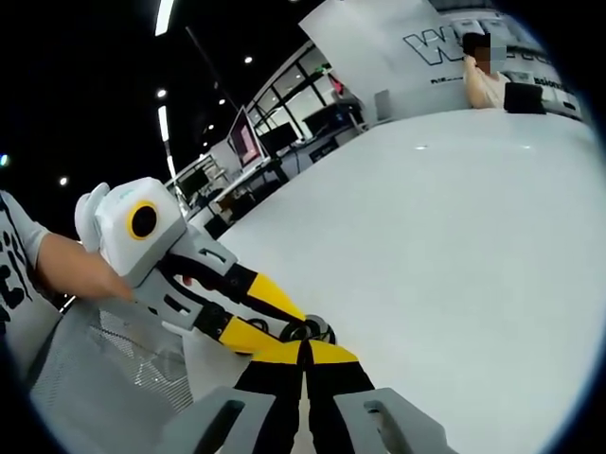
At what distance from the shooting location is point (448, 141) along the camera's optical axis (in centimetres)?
29.7

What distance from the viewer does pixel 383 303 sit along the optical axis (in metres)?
0.141

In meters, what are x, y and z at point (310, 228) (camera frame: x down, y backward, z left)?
(-0.019, -0.306, -0.008)

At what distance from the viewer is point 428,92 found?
1.039 meters

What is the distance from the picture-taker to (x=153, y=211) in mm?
105

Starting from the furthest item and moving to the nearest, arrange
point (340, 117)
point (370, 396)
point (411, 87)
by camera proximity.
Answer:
point (340, 117) → point (411, 87) → point (370, 396)

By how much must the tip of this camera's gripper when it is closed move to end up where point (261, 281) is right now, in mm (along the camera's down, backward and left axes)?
(-31, -20, 36)

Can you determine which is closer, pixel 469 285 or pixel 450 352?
pixel 450 352

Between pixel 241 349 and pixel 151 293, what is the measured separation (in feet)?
0.264

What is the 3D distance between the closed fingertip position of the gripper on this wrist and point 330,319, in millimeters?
34

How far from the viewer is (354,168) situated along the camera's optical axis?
0.430 m

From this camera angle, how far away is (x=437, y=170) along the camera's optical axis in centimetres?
23.9

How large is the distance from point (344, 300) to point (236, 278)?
0.297 ft

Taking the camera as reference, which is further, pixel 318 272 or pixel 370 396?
pixel 318 272

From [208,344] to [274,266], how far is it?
138 millimetres

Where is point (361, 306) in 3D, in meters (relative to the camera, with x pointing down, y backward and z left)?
(0.052, -0.149, -0.045)

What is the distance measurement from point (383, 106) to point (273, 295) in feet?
6.724

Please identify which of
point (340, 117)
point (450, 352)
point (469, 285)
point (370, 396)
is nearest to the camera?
point (370, 396)

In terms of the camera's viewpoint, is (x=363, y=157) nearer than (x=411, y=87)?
Yes

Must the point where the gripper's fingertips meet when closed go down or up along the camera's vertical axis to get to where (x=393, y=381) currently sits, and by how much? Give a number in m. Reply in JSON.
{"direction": "down", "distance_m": 0.022}

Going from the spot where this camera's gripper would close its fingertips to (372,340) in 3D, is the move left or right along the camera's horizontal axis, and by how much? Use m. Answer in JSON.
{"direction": "right", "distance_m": 0.043}

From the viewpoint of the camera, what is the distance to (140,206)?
9.5cm

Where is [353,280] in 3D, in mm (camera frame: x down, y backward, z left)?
(36, -177, -44)

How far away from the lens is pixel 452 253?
0.438 ft

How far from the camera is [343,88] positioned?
68.25 inches

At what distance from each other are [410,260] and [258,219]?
1.351ft

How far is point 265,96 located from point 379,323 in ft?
13.179
